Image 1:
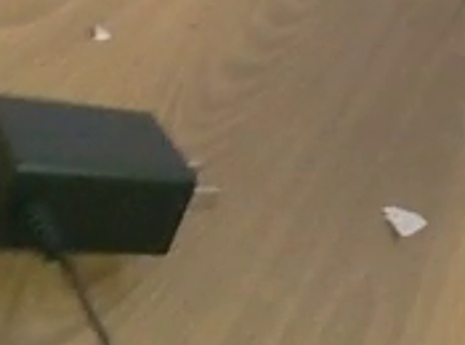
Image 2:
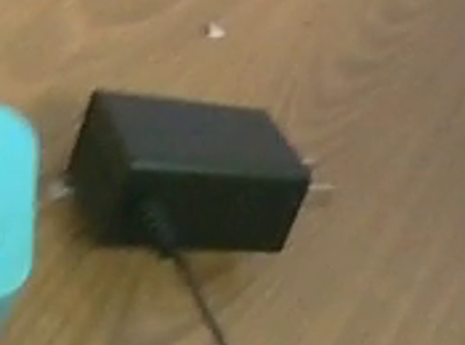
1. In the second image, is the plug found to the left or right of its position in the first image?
Right
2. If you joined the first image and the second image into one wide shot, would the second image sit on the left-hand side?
Yes
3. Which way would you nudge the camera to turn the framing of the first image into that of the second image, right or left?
Left
